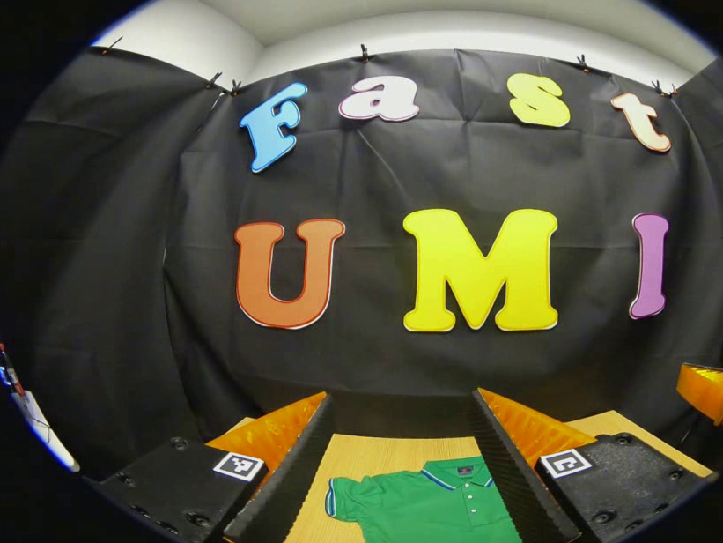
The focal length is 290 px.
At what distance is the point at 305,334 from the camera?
0.656 metres

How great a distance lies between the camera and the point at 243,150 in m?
0.770

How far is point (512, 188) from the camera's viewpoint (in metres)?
0.575

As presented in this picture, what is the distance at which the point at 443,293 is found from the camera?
0.591m

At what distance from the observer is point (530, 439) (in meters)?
0.077

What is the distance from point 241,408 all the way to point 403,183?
832 millimetres

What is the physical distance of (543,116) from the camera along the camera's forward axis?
56.2 centimetres

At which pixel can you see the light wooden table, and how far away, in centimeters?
[374, 451], 53.1 centimeters

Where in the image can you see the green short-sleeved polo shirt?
(431,525)

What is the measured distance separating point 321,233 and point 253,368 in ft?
1.442

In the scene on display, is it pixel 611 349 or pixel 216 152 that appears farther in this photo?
pixel 216 152

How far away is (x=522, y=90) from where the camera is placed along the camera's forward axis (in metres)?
0.580

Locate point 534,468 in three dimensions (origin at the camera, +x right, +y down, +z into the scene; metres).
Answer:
(0.053, 0.074, 0.057)

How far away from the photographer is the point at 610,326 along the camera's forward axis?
0.443 meters

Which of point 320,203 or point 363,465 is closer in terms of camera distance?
point 363,465

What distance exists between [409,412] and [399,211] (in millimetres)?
542

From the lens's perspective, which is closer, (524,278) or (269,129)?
(524,278)

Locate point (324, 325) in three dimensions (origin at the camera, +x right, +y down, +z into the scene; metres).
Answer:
(-0.089, 0.143, 0.649)

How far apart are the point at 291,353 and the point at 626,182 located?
991 millimetres
